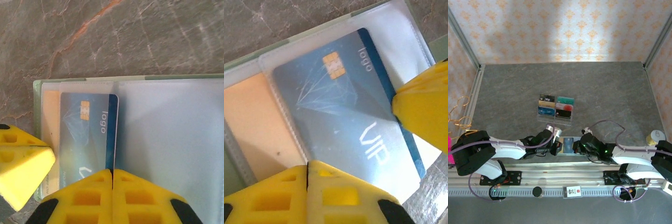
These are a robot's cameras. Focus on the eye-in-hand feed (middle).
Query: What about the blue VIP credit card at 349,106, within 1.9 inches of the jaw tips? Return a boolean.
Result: true
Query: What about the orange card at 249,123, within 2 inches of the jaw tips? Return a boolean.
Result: true
